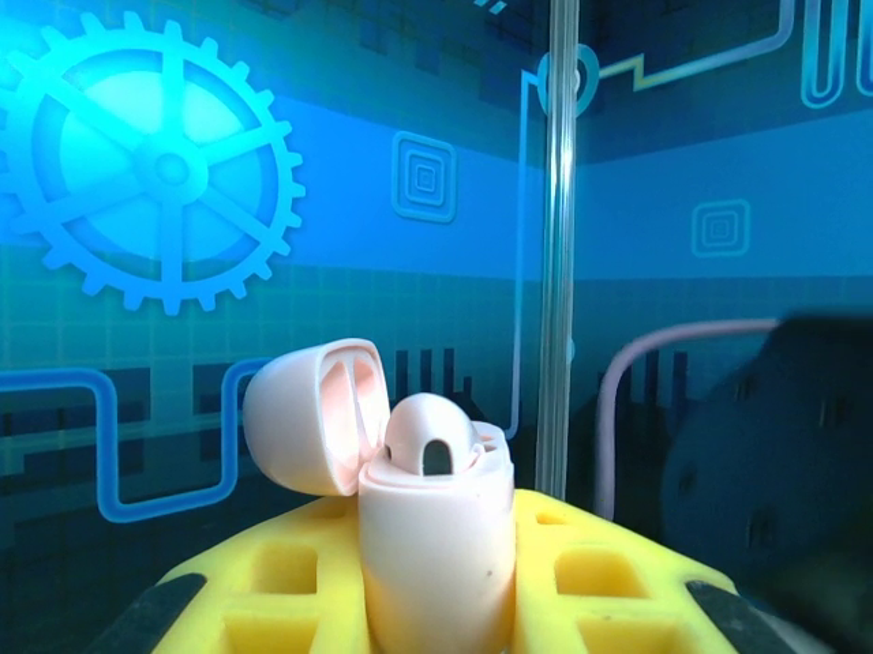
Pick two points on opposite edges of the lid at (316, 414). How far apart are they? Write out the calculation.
Actual size ~ 2.1 cm
Edge pixels: (316, 346), (316, 495)
Size in the image = 495 - 346 = 149 px
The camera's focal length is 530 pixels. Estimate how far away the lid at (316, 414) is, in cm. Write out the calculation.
Depth = focal length * actual size / size in the image = 530 * 2.1 / 149 = 7.5 cm
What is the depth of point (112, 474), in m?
0.50
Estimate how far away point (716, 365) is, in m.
0.73
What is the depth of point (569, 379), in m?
0.91
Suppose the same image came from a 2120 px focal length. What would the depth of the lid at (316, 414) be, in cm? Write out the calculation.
Depth = focal length * actual size / size in the image = 2120 * 2.1 / 149 = 29.9 cm
